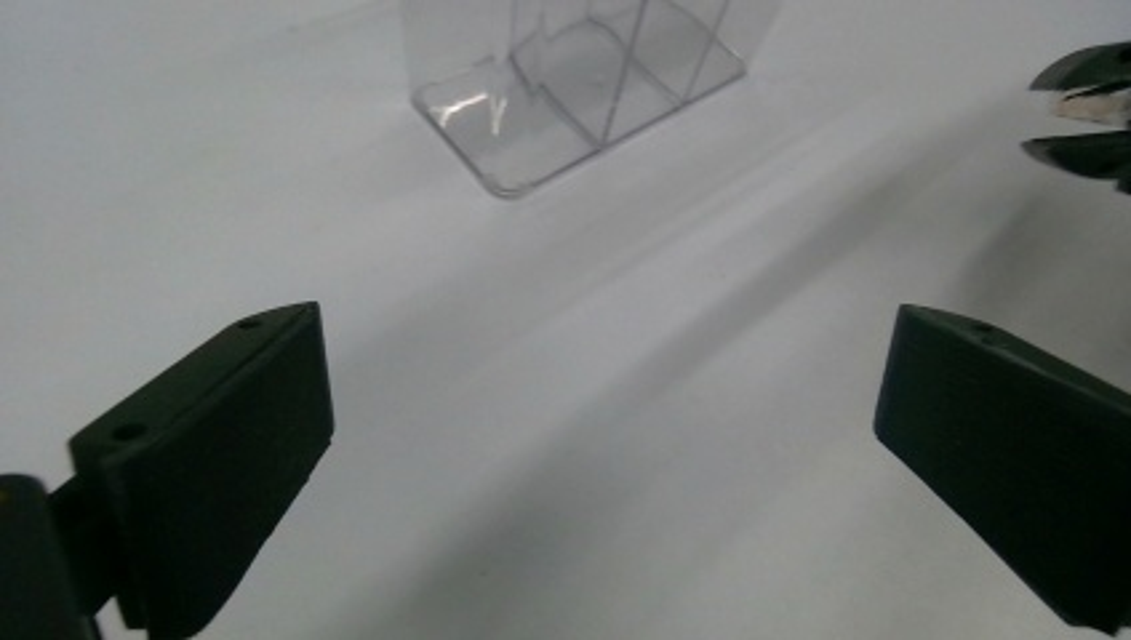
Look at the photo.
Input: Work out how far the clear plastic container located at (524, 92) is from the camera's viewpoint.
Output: about 16.4 centimetres
